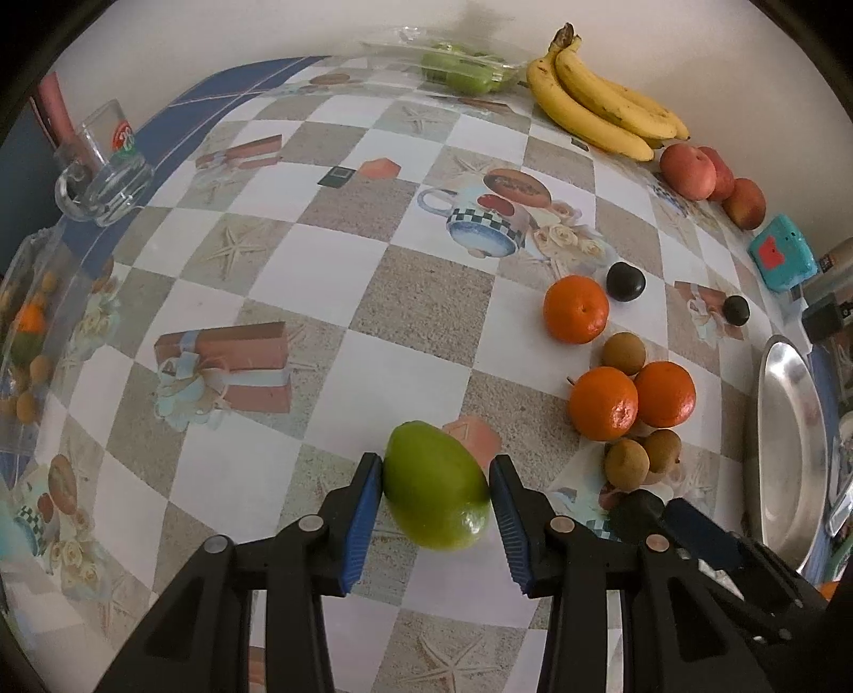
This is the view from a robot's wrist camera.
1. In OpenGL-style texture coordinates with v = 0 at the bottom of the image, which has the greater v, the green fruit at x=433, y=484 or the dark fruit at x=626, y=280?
the dark fruit
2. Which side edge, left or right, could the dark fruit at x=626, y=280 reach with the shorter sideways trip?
right
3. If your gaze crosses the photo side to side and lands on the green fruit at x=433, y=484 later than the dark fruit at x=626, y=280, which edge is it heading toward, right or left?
left
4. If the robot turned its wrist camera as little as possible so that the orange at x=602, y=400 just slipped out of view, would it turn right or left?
left
